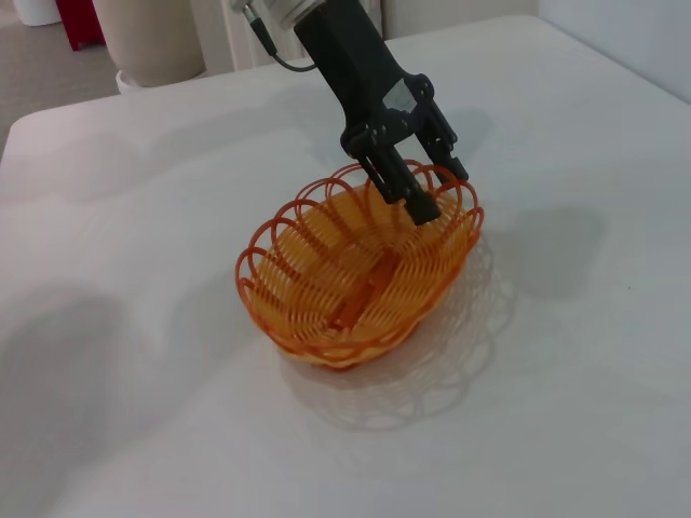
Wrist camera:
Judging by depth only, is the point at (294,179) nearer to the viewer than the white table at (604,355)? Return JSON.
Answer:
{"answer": false}
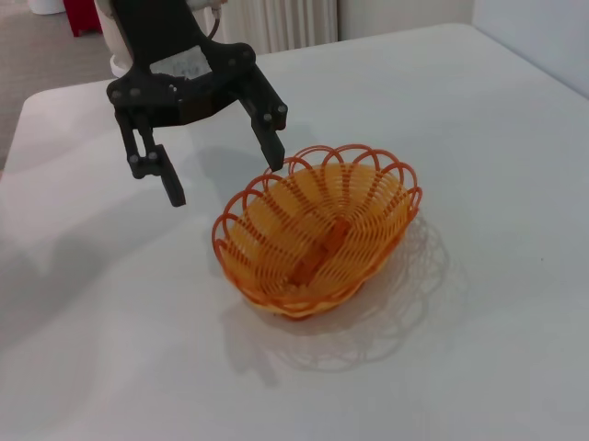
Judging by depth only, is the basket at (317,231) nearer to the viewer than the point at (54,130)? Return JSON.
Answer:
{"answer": true}
